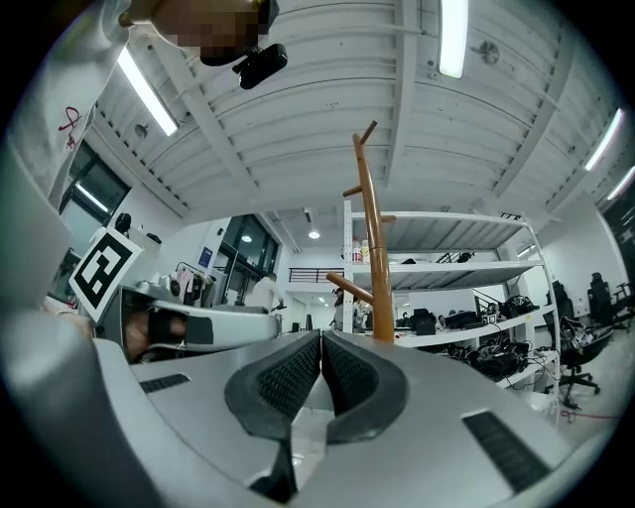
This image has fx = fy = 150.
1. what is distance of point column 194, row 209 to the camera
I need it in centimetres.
231
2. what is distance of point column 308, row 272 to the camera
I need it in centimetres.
499
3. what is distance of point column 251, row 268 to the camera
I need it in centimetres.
426
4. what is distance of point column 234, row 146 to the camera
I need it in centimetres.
136
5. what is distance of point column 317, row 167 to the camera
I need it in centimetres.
161
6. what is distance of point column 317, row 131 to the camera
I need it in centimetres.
123
